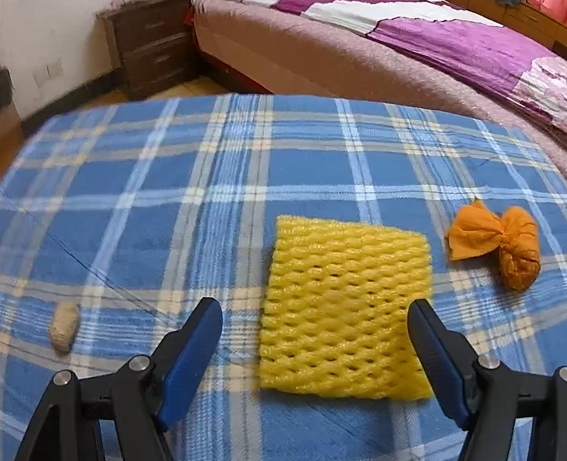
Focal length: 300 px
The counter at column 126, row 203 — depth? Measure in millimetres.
approximately 171 millimetres
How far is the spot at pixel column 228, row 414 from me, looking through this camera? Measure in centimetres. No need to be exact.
approximately 10 centimetres
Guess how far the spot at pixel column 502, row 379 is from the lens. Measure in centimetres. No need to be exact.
approximately 6 centimetres
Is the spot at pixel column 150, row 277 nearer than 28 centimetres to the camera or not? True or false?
true
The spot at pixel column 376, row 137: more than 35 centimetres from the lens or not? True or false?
false
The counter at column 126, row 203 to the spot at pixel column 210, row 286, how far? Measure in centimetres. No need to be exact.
approximately 8 centimetres
